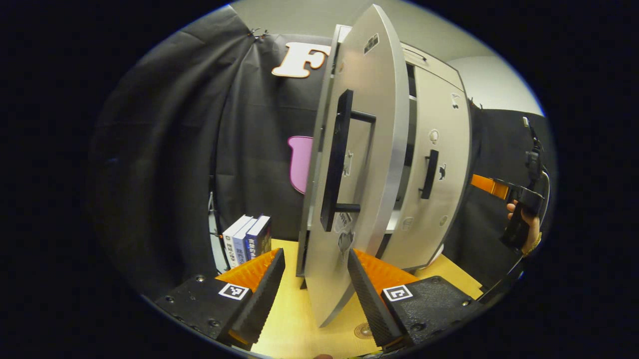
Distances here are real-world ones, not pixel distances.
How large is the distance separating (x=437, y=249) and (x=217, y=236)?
0.956 metres

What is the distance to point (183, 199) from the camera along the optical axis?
423 mm

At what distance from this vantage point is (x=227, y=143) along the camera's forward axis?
55.8 centimetres

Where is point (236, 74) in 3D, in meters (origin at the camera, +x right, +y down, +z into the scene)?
(-0.374, -0.554, 0.498)

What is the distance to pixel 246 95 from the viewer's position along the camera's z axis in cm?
55.8

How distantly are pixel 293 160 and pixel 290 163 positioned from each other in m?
0.019

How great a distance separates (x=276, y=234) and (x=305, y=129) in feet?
1.843

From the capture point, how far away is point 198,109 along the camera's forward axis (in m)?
0.387

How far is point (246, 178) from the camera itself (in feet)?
2.087

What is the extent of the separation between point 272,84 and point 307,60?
0.215 meters

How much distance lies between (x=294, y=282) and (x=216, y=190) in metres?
0.521

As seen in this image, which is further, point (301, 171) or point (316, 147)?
point (301, 171)

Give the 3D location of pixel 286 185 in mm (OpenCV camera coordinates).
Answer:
(-138, 21, 665)

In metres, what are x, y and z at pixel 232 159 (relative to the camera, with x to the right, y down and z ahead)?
(-0.354, -0.101, 0.585)

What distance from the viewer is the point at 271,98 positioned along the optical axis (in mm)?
574

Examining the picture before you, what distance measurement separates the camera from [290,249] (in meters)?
0.696

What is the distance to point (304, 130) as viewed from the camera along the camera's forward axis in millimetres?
611

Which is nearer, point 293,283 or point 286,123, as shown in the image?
point 293,283

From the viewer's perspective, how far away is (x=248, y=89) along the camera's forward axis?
55.5cm

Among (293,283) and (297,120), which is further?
(297,120)

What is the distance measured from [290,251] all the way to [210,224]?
41.4cm
